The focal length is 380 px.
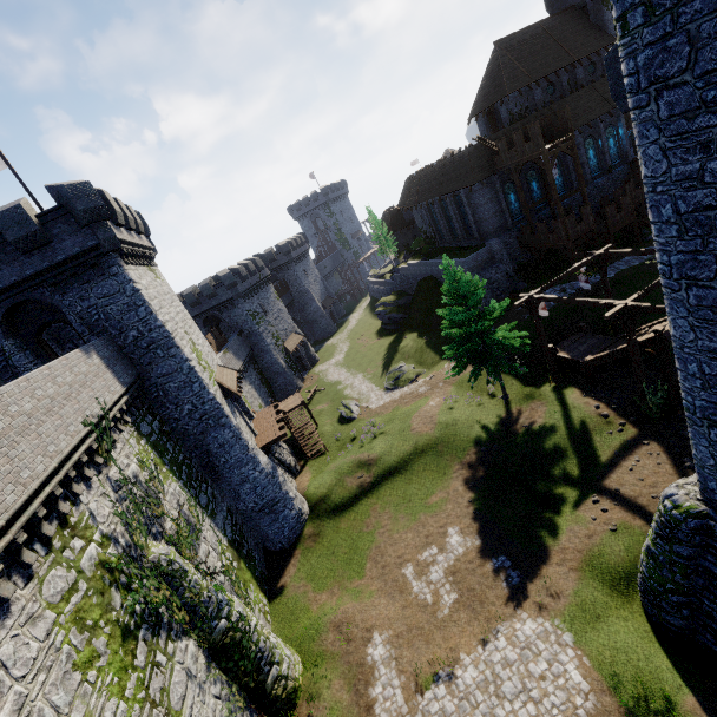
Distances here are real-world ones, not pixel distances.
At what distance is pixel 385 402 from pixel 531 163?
93.6ft

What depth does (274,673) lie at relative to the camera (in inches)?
599

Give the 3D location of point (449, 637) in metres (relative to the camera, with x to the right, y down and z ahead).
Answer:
(3.73, 11.35, 15.38)

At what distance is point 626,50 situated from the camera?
640 cm

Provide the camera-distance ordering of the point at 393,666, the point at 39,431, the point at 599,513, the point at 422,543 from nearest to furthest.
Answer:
1. the point at 39,431
2. the point at 393,666
3. the point at 599,513
4. the point at 422,543

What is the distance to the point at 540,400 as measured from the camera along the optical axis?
24558 mm

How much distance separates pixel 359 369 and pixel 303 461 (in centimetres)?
1644

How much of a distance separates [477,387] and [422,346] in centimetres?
1272

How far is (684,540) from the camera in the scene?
10.4 meters

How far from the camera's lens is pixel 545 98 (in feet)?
132

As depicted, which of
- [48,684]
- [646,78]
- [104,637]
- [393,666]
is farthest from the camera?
[393,666]

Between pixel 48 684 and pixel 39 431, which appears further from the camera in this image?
pixel 39 431

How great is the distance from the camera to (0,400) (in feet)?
34.4

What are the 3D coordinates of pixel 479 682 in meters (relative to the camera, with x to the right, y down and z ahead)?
(4.29, 11.46, 13.37)

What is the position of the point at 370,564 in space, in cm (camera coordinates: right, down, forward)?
(70, 1125, 2071)

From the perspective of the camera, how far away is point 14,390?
11198 millimetres

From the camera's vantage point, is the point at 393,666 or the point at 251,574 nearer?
the point at 393,666

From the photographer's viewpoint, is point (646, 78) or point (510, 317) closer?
point (646, 78)

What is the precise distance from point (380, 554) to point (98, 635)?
14121 millimetres

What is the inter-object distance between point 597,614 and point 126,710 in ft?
49.2

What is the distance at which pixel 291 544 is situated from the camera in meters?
24.2

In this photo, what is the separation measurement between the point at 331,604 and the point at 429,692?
6835 millimetres

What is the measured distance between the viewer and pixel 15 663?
7.73 m
